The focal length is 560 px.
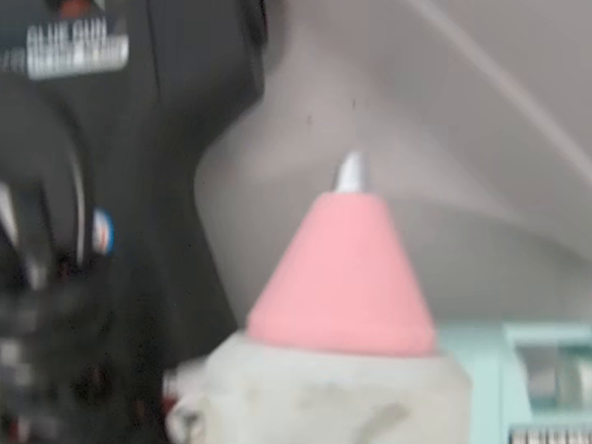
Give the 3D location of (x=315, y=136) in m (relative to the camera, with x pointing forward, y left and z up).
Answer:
(0.164, -0.006, 0.022)

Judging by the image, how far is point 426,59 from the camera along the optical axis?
13.5 cm

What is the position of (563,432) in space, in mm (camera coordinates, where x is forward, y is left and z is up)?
(116, -58, -43)

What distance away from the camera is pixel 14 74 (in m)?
0.13

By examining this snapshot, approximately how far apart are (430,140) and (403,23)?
0.04 meters

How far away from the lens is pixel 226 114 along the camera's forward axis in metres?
0.14

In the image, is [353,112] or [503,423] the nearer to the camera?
[503,423]

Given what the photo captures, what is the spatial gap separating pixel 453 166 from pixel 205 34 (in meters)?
0.07

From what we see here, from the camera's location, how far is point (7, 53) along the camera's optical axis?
0.14m

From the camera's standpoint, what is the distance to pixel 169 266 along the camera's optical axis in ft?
0.44

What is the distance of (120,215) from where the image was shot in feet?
0.44

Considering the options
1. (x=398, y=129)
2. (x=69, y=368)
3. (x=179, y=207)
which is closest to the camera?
(x=69, y=368)

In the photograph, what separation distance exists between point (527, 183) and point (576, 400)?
5.0 cm

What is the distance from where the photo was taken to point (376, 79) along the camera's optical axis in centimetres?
15.6

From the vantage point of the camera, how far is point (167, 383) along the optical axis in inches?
5.03

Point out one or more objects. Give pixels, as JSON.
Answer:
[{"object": "pink nose", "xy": [343, 284]}]

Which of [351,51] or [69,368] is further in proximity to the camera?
[351,51]

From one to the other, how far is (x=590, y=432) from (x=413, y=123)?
85 millimetres
